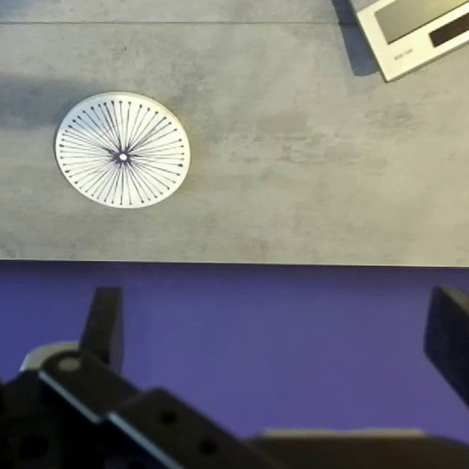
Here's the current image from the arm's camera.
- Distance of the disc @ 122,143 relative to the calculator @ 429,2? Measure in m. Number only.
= 0.222
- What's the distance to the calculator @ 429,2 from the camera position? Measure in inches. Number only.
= 13.3
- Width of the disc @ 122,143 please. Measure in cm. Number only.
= 10.3
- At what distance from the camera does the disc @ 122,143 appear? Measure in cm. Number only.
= 43.1
